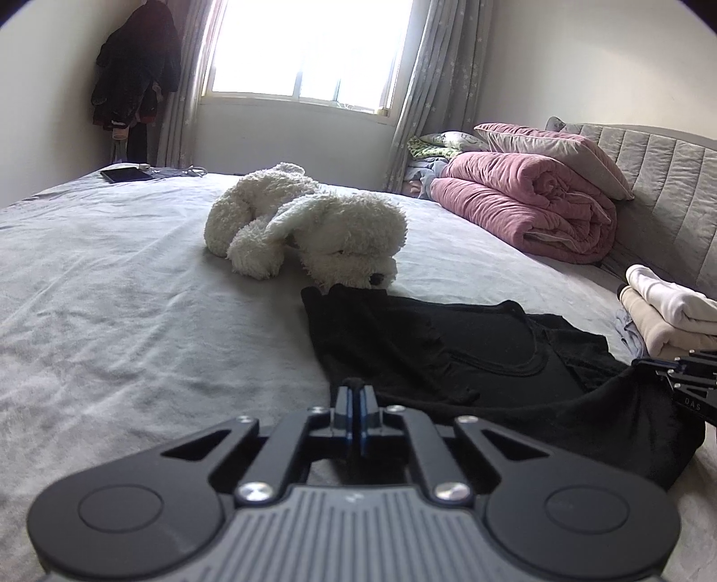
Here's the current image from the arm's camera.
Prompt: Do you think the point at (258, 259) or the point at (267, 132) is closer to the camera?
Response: the point at (258, 259)

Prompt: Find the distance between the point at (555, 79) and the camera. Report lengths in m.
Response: 1.30 m

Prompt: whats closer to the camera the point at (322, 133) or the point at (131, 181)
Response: the point at (131, 181)

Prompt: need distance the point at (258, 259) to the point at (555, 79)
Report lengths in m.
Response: 2.05 m

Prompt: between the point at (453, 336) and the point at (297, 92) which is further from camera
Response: the point at (297, 92)

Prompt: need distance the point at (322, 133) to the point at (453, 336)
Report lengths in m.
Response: 2.26 m

